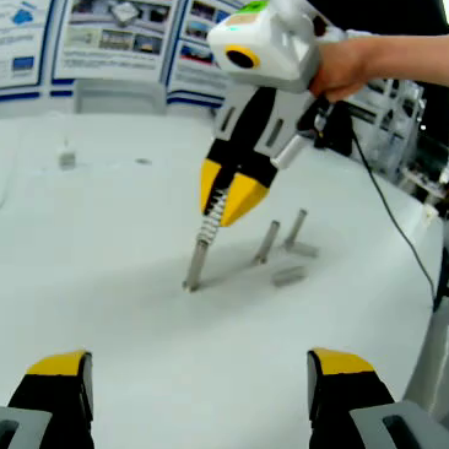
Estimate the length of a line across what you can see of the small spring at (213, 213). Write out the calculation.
Actual size: about 4.6 cm
Endpoints: (205, 240), (221, 190)
Size in the image = sqrt((221 - 205)^2 + (240 - 190)^2) = 52 px
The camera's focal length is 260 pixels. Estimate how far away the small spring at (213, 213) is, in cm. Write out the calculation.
Distance = focal length * actual size / size in the image = 260 * 4.6 / 52 = 23.0 cm
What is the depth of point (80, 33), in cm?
140.3
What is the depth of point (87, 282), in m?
0.236
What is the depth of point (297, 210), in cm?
49.8
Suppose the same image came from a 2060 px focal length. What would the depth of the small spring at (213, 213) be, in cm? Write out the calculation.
Distance = focal length * actual size / size in the image = 2060 * 4.6 / 52 = 182.2 cm
